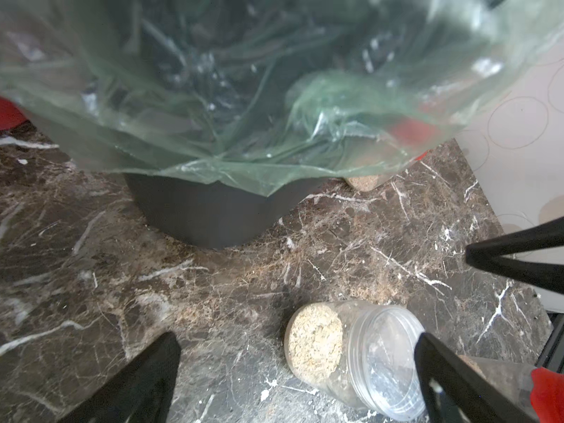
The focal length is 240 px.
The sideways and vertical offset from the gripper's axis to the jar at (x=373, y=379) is 5 cm to the right and 7 cm down.
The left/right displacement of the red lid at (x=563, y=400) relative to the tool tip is 26 cm to the right.
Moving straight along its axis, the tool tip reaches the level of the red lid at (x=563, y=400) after 6 cm.
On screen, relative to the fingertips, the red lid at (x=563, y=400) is lower.
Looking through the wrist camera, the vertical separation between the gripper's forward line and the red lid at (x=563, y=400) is 17 cm down.
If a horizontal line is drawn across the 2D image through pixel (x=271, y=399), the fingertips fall above it.
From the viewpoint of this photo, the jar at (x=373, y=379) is 15 cm away.
